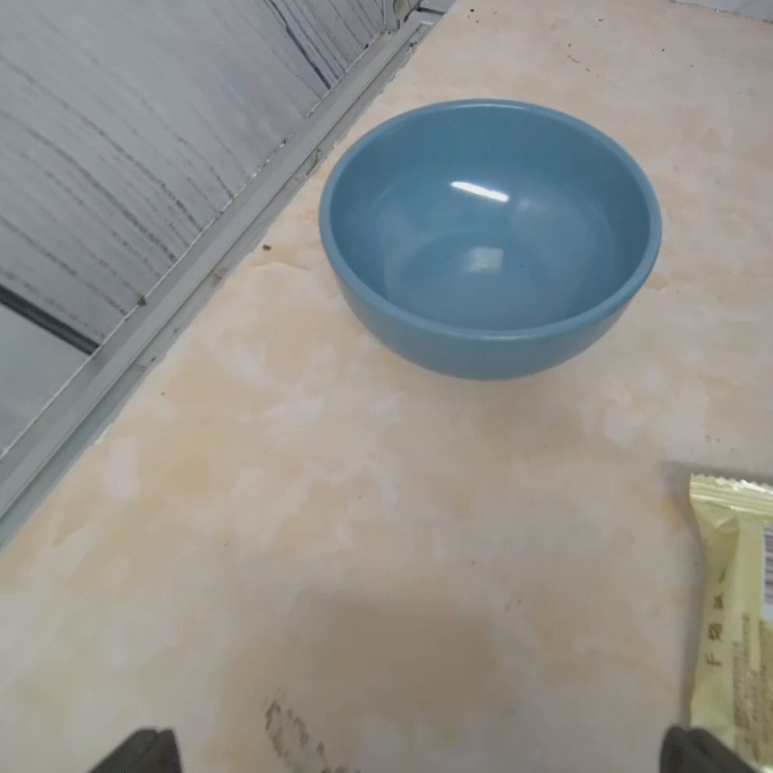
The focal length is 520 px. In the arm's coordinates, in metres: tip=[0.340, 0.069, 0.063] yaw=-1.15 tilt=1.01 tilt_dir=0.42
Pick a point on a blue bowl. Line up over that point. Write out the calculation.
Blue bowl: pixel (487, 236)
Spot straight below the gripper: (399, 751)
Error right in the picture ≈ 0.040 m
Error up in the picture ≈ 0.182 m
Picture right, in the arm's axes = (cos(yaw), sin(yaw)) = (cos(-1.15), sin(-1.15)) = (0.408, -0.913)
Picture up, in the arm's axes = (-sin(yaw), cos(yaw)) = (0.913, 0.408)
Move = error right · picture right + error up · picture up = 0.040 · (0.408, -0.913) + 0.182 · (0.913, 0.408) = (0.182, 0.038) m
Goal = tip + move = (0.340, 0.069) + (0.182, 0.038) = (0.522, 0.107) m
Distance to move = √(0.182² + 0.038²) = 0.186 m
Lined up already (within 0.02 m)? 0.186 ≥ 0.02, so no
